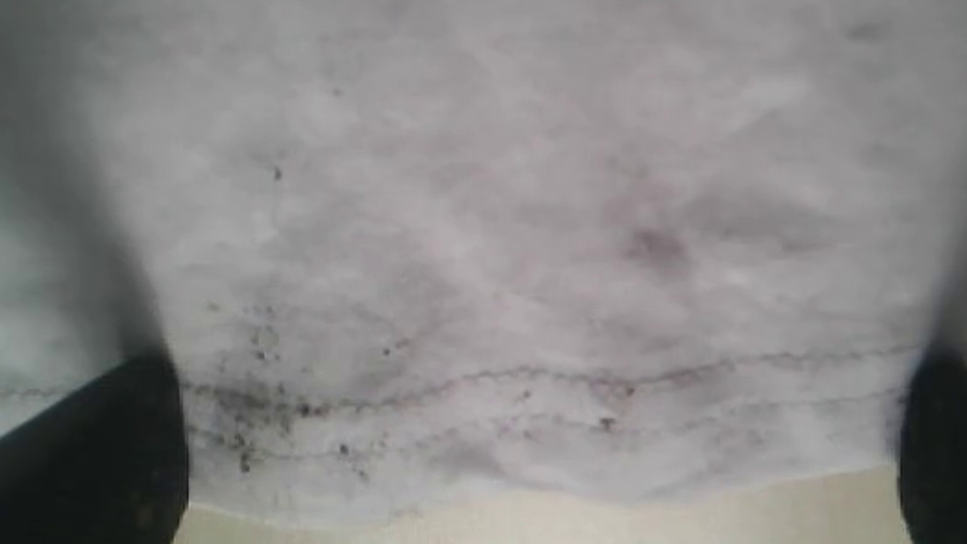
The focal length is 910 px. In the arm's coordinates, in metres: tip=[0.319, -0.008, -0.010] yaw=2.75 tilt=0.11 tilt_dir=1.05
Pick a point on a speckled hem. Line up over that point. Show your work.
Speckled hem: at (546, 395)
Spot straight below the gripper: (553, 414)
Offset right in the picture ≈ -0.001 m
Offset up in the picture ≈ 0.003 m
Picture right, in the arm's axes = (cos(yaw), sin(yaw)) = (cos(2.75), sin(2.75)) = (-0.924, 0.382)
Picture up, in the arm's axes = (-sin(yaw), cos(yaw)) = (-0.382, -0.924)
Move = offset right × picture right + offset up × picture up = -0.001 × (-0.924, 0.382) + 0.003 × (-0.382, -0.924) = (0.000, -0.003) m
New position = tip + move = (0.319, -0.008) + (0.000, -0.003) = (0.319, -0.011) m
Length of the move = √(0.000² + (-0.003)²) = 0.003 m
Lined up before moving (within 0.02 m)? 0.003 < 0.02, so yes
